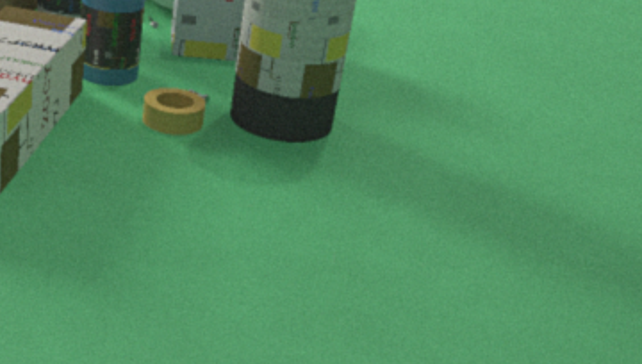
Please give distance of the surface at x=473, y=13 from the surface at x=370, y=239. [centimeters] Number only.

57.4

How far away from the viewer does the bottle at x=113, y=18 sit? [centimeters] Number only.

94.5

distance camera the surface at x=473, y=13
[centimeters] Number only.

131.2

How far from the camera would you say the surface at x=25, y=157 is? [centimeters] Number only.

82.1

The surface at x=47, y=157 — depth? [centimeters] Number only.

83.6

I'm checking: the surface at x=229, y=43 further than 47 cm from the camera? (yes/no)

Yes

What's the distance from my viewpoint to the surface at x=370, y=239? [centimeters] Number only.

80.5

